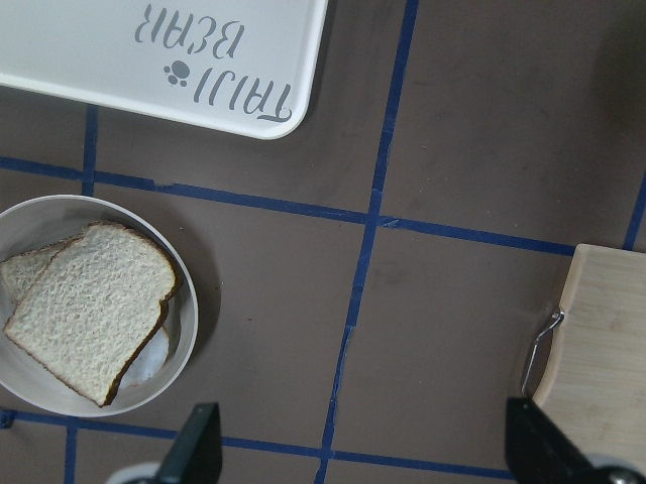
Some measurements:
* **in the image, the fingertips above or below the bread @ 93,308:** below
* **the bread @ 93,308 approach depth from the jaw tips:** 9.1 in
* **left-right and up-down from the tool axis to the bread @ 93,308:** 8.2 in left, then 0.9 in down
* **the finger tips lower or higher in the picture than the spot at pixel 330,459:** higher
